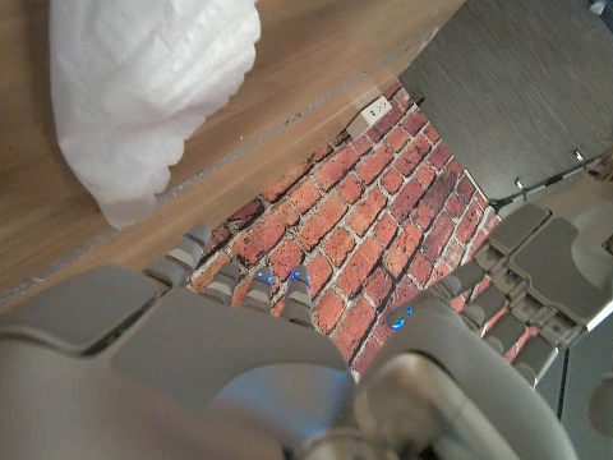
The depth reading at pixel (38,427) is 4.0 centimetres.
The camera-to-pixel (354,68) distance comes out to 41.9 centimetres.
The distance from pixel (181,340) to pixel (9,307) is 24.3 centimetres.
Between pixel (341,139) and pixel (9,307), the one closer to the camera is pixel (9,307).
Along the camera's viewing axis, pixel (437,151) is 103.3 centimetres out.
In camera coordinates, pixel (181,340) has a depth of 6.0 centimetres.
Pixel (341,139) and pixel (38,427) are 83.7 centimetres apart.
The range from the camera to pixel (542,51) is 147.1 centimetres.
